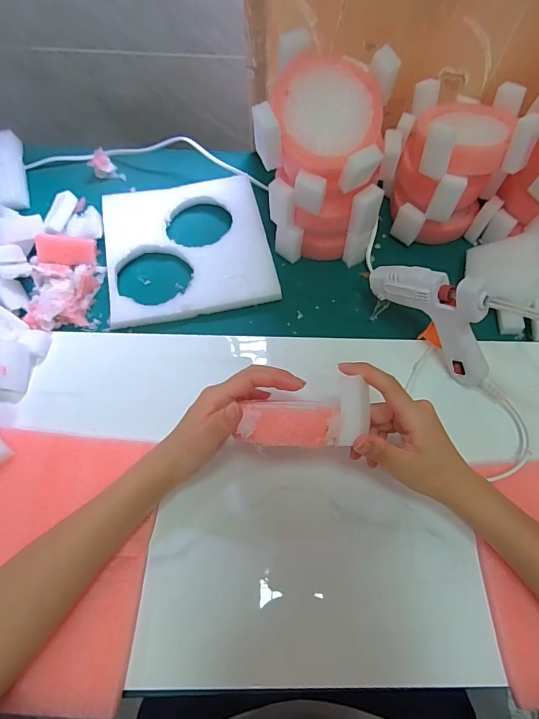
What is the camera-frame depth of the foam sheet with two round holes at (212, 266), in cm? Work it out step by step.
Opposite edges: (106, 268), (269, 246)
Actual size across the line of sight ~ 18.5 cm
Size in pixels = sqrt((269 - 106)**2 + (268 - 246)**2) = 164 px
Focal length ~ 400 px
Depth = focal length * actual size / size in pixels = 400 * 18.5 / 164 = 45.1 cm
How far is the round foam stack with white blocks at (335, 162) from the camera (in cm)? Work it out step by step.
Opposite edges: (311, 34), (281, 257)
Actual size across the line of sight ~ 22.6 cm
Size in pixels = sqrt((311 - 281)**2 + (257 - 34)**2) = 225 px
Depth = focal length * actual size / size in pixels = 400 * 22.6 / 225 = 40.2 cm
